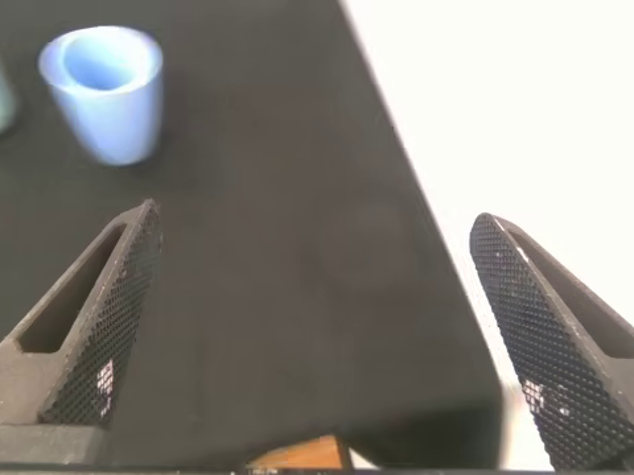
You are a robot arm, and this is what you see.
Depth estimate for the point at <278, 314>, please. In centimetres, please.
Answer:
About 36.3 centimetres
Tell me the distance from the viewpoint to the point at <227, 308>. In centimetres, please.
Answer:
About 35.6 centimetres
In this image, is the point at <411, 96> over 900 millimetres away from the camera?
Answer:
No
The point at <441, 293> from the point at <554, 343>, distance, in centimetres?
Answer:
About 32.3 centimetres
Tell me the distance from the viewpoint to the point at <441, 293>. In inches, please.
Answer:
About 16.0 inches
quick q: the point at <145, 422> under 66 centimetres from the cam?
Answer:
Yes
